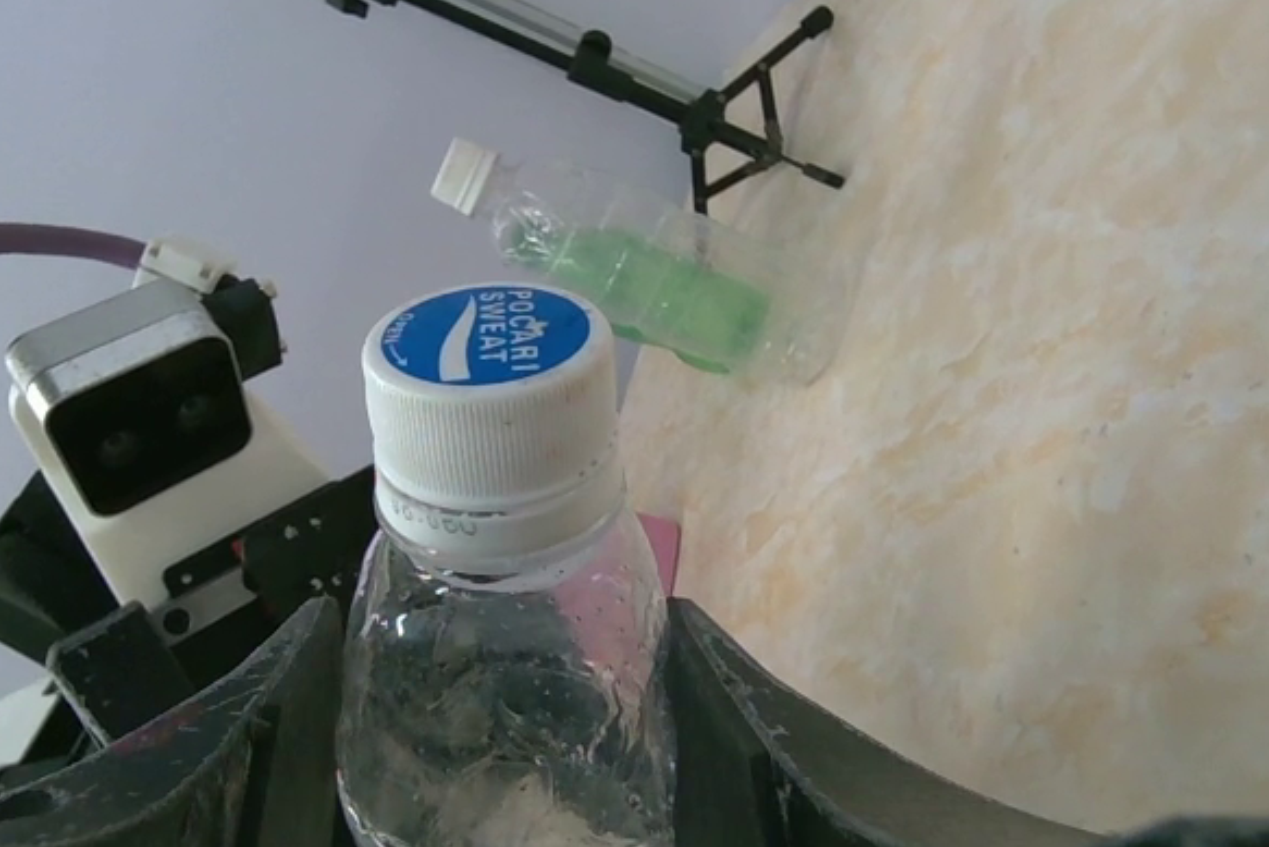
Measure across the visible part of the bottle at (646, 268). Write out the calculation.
True size: about 21.3 cm
Opposite edges: (435, 180), (835, 348)
Size in the image = sqrt((835 - 435)^2 + (348 - 180)^2) = 434 px
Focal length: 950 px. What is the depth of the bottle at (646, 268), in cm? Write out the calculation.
Depth = focal length * true size / size in the image = 950 * 21.3 / 434 = 46.6 cm
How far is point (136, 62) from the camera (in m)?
0.800
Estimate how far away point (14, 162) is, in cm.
77.1
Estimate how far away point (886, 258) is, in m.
0.453
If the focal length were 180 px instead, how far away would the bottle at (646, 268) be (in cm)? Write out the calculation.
Depth = focal length * true size / size in the image = 180 * 21.3 / 434 = 8.8 cm
